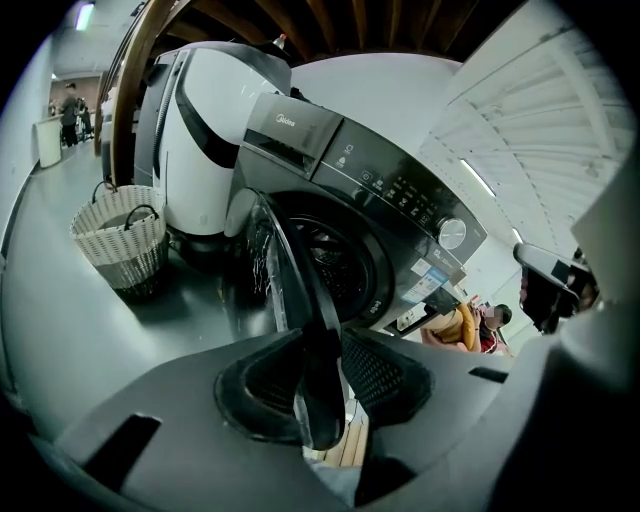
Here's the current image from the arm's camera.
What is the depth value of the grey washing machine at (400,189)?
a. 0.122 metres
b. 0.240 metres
b. 0.240 metres
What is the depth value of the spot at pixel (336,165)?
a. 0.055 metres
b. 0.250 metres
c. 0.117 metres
b. 0.250 metres
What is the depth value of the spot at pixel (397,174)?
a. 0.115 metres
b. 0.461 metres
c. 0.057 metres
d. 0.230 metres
d. 0.230 metres
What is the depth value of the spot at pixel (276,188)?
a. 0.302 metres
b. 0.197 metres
a. 0.302 metres
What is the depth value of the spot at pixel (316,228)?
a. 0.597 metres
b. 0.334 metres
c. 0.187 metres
b. 0.334 metres
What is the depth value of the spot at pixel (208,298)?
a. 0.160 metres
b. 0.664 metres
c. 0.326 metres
b. 0.664 metres
